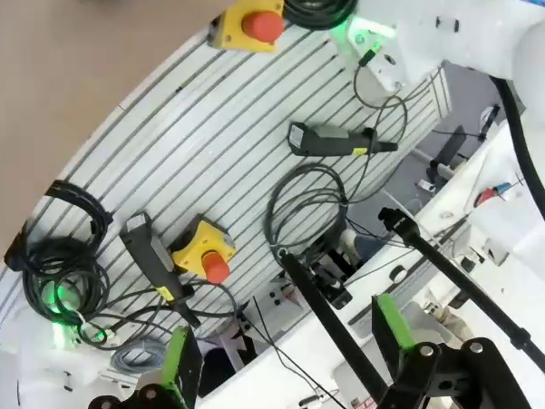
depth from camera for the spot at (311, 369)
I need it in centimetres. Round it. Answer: Approx. 85 centimetres
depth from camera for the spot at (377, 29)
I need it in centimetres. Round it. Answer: Approx. 42 centimetres
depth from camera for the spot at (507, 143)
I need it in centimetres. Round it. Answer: Approx. 71 centimetres
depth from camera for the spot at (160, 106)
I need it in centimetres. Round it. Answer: Approx. 41 centimetres
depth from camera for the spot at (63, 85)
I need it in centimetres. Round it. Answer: Approx. 24 centimetres
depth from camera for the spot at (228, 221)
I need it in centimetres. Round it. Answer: Approx. 57 centimetres
